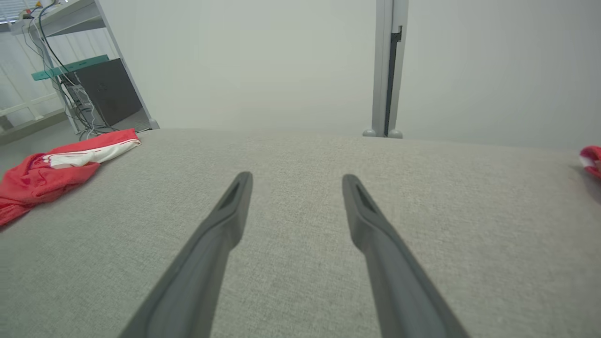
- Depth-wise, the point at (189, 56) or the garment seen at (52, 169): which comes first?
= garment seen at (52, 169)
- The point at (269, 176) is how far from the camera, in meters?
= 0.296
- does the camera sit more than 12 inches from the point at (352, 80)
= yes
